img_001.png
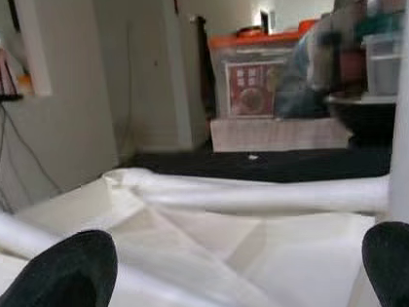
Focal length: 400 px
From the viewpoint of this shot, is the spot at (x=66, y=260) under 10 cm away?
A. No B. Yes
B
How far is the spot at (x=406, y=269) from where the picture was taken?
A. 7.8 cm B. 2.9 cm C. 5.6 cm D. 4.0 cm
A
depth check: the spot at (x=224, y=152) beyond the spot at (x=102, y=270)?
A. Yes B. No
A
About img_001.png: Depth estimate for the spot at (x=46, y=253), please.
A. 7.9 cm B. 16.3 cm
A
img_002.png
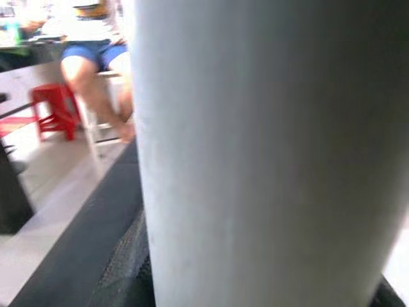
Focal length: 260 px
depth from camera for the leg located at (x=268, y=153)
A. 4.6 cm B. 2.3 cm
A
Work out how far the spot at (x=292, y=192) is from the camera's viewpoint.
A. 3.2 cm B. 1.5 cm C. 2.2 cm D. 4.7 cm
D
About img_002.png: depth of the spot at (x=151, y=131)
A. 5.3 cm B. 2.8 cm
A
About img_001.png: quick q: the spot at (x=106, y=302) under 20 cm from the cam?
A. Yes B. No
A
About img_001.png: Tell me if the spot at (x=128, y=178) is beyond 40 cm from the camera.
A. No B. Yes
B
